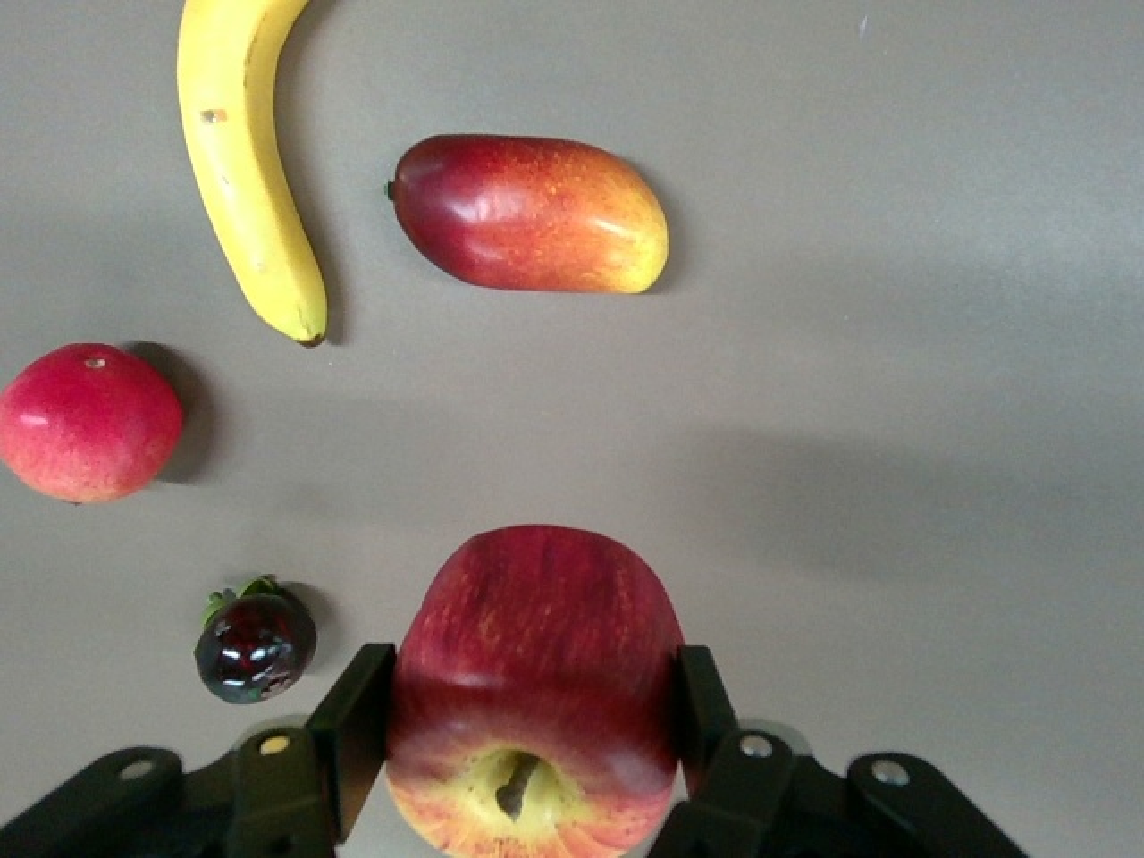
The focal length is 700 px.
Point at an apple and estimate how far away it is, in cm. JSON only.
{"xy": [529, 733], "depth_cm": 12.6}
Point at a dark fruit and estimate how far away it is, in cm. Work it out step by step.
Location: (256, 647)
Endpoints: (238, 595), (272, 697)
Span in pixels = sqrt((272 - 238)**2 + (697 - 595)**2) = 108 px
Real span ~ 5.8 cm
Distance from the camera = focal length * real span / span in pixels = 700 * 5.8 / 108 = 37.6 cm
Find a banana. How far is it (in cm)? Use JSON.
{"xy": [233, 40], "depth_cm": 29.8}
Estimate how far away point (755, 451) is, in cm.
34.6
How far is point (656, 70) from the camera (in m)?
0.306
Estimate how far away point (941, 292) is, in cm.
31.4
